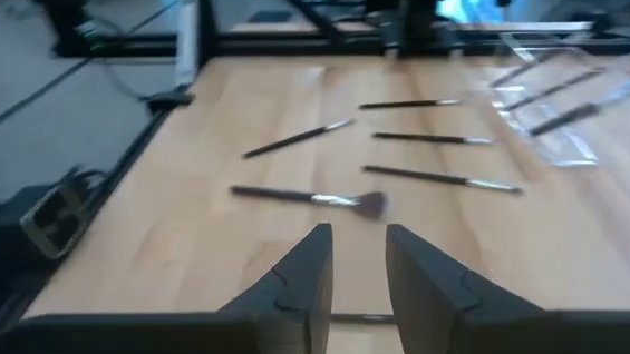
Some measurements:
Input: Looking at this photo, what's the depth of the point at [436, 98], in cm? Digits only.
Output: 48.2
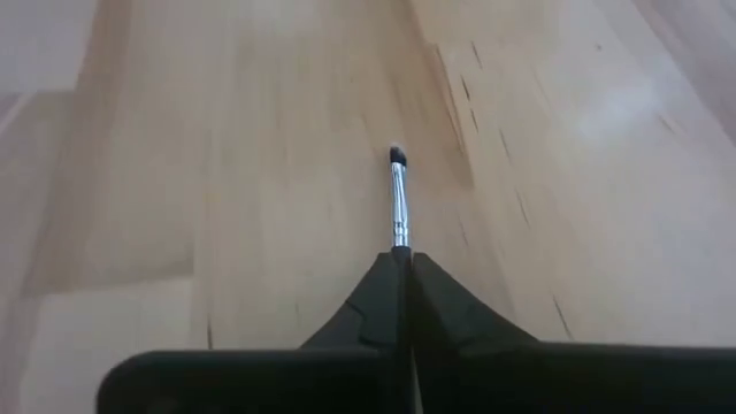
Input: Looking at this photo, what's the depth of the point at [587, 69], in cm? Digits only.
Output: 12.9
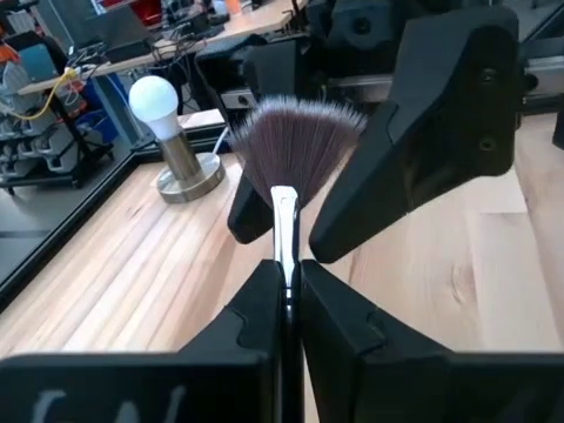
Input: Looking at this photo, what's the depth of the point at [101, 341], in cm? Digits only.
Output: 33.7
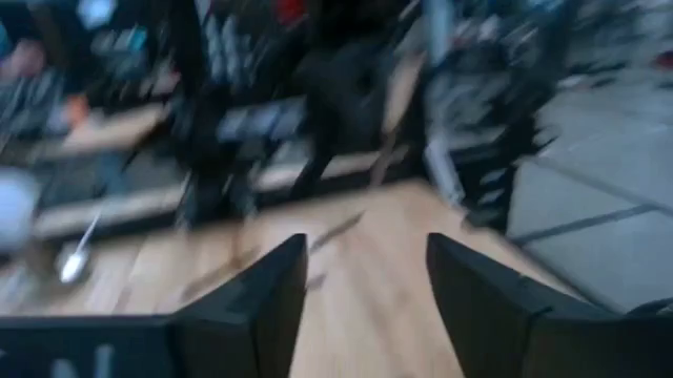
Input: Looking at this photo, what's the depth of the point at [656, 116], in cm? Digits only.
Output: 337.1
